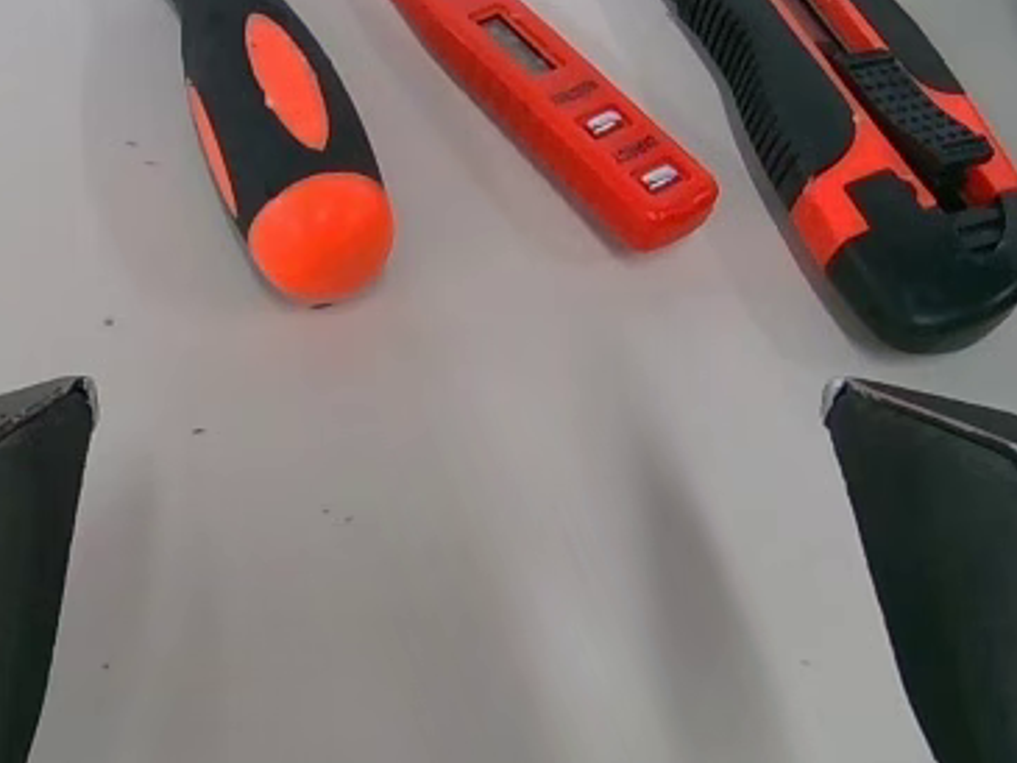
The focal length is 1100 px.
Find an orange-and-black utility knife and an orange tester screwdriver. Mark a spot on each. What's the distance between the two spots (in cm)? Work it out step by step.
Orange-and-black utility knife: pixel (898, 185), depth ≈ 17.1 cm
Orange tester screwdriver: pixel (614, 162), depth ≈ 17.4 cm
Offset in the image plane ≈ 4.4 cm
Depth offset = 17.4 − 17.1 = 0.3 cm
Distance = √(offset in the image plane² + depth offset²) = √(4.4² + 0.3²) = 4.4 cm
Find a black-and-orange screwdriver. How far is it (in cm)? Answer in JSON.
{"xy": [280, 129], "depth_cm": 16.0}
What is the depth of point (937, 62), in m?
0.187
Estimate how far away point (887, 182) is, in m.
0.171
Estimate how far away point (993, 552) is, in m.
0.077
